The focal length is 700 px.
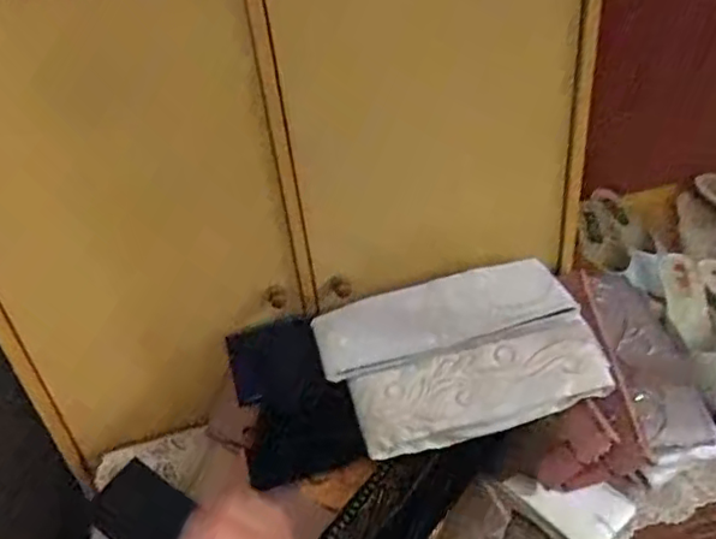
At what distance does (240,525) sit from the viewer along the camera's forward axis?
0.386m

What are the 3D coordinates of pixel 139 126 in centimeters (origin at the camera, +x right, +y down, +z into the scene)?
(-22.2, -14.5, 70.9)

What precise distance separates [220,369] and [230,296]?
0.398 ft

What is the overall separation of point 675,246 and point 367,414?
0.678 metres

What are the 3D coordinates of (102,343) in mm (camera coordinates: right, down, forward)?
(-291, 84, 795)

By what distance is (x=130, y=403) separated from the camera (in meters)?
0.845

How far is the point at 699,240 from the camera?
113.4 cm

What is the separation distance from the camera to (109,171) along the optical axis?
2.356ft

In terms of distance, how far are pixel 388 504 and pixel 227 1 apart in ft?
1.736

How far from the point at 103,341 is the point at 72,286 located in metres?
0.073

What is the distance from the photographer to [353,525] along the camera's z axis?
0.715 m

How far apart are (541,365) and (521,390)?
0.038m

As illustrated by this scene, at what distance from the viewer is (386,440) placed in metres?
0.720

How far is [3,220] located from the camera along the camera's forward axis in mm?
742

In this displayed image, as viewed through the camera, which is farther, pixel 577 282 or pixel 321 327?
pixel 577 282

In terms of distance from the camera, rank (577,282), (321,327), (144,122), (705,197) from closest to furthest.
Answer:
(144,122) → (321,327) → (577,282) → (705,197)

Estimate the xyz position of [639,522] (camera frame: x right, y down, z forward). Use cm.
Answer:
(30.3, 27.2, 74.9)

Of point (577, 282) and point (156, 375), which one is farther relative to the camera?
point (577, 282)

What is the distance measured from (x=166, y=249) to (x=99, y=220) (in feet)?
0.270

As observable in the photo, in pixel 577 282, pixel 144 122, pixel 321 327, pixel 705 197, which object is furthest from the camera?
pixel 705 197

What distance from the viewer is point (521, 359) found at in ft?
2.501

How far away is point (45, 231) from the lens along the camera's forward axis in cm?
74.4
